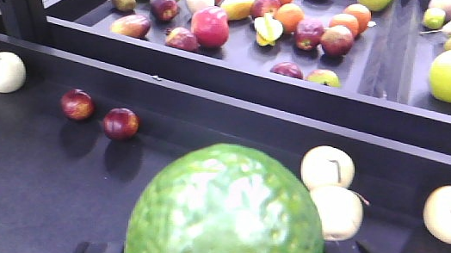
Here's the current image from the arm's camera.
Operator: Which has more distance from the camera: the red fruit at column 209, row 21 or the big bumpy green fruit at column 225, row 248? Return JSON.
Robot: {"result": "red fruit"}
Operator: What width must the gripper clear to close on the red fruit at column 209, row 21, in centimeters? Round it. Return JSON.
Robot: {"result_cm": 9}
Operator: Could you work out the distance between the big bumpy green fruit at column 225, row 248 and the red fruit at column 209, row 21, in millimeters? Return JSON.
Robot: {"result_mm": 973}
